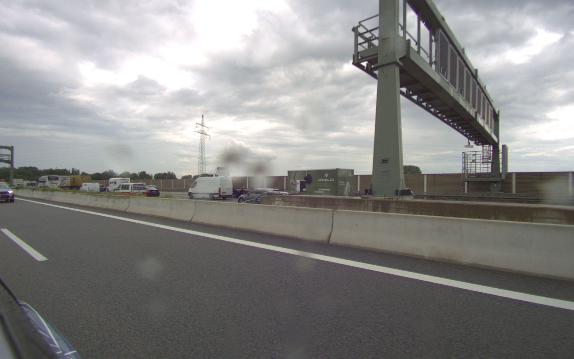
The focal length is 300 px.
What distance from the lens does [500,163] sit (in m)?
27.4

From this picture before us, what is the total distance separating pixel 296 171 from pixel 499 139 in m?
19.6

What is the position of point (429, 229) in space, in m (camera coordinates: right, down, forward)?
(2.83, 0.96, 5.75)

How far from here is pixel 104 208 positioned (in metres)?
16.9

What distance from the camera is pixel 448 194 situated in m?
32.2

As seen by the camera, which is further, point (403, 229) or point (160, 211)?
point (160, 211)

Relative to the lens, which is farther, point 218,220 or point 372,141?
point 218,220

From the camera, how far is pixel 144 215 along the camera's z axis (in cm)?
1353

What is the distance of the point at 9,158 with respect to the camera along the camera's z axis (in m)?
54.3

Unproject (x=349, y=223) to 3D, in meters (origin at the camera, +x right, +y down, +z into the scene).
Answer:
(1.55, 1.00, 6.90)

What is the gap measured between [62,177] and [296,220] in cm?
8930

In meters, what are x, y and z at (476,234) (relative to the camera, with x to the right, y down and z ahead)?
(3.42, 0.96, 5.27)

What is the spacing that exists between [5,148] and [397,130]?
71.2 metres

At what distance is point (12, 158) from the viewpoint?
5535cm

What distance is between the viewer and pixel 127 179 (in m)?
61.0

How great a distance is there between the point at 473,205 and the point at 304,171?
14.4 m

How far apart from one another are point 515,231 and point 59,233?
11.4m

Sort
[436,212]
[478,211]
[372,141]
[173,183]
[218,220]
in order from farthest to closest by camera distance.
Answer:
[173,183] > [218,220] > [372,141] > [436,212] > [478,211]

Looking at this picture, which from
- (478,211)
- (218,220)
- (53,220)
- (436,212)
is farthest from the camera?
(53,220)

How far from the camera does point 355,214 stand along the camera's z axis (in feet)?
22.4

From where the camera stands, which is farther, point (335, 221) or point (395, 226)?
point (335, 221)

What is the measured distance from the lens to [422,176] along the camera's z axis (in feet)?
111

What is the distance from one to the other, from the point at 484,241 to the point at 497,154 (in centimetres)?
2787
